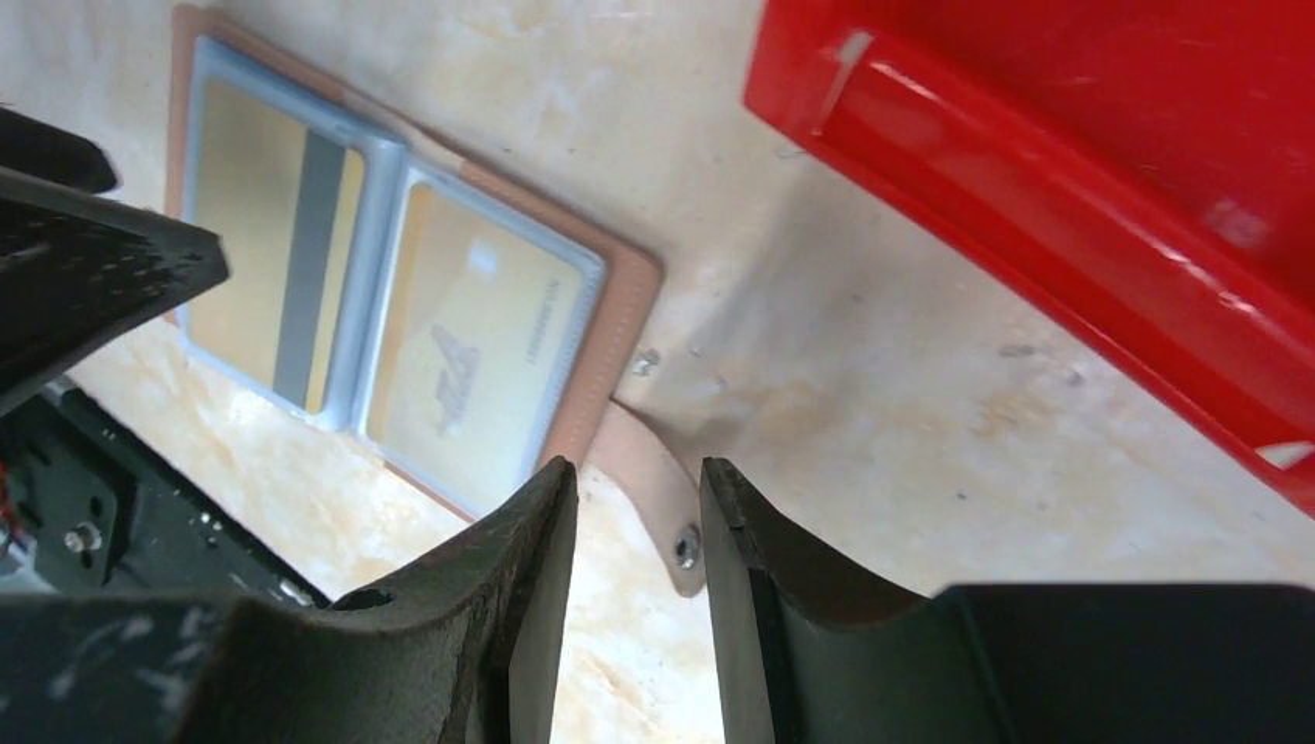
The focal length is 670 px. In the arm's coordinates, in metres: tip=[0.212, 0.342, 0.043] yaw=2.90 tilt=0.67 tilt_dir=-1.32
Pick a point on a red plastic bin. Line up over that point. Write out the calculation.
Red plastic bin: at (1176, 107)
Where the gripper would land: (682, 423)
Gap right in the image ~ 0.094 m
Gap up in the image ~ 0.076 m
Image right, in the arm's axes = (cos(yaw), sin(yaw)) = (cos(2.90), sin(2.90)) = (-0.971, 0.239)
Image up, in the arm's axes = (-sin(yaw), cos(yaw)) = (-0.239, -0.971)
Move = gap right * image right + gap up * image up = 0.094 * (-0.971, 0.239) + 0.076 * (-0.239, -0.971) = (-0.109, -0.051) m
Goal = tip + move = (0.212, 0.342) + (-0.109, -0.051) = (0.103, 0.291) m
Distance to move = sqrt((-0.109)**2 + (-0.051)**2) = 0.120 m
Lined up before the move (within 0.02 m)? 0.120 >= 0.02, so no
